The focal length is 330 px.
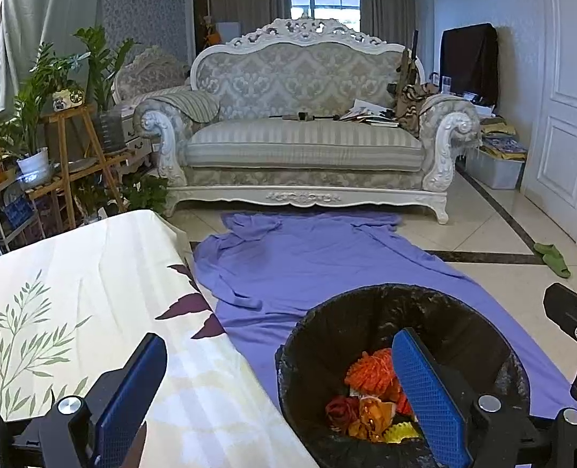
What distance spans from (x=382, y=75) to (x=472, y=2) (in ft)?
7.36

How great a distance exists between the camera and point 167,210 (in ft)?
5.96

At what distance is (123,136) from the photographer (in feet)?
4.55

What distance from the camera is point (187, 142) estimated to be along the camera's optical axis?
1.67 meters

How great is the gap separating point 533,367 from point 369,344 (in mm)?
876

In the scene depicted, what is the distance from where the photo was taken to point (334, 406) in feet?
1.17

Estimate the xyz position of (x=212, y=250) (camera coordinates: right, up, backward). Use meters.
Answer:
(-0.356, -0.075, -1.510)

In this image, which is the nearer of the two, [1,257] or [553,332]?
[1,257]

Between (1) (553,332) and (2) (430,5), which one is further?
(2) (430,5)

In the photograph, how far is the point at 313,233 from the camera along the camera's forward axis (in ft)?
5.29

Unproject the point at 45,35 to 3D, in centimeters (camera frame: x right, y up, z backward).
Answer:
(-116.8, 99.7, -105.1)

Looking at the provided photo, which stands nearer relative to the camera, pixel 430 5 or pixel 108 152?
pixel 108 152

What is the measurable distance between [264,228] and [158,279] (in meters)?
1.35

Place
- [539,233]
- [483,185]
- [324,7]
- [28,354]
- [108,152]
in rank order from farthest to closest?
[324,7], [483,185], [539,233], [108,152], [28,354]

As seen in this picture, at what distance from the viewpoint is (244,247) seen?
152.3 cm

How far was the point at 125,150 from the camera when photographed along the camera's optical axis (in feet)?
4.58

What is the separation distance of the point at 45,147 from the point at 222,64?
138.6 cm

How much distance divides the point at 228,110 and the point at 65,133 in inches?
49.07

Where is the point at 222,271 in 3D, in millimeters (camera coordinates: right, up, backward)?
(-280, -157, -1368)

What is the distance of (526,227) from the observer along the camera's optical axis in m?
1.72

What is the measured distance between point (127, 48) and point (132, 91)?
1.59 m

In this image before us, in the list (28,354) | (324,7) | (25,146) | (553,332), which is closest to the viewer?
(28,354)

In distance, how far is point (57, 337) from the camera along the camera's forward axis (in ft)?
0.78
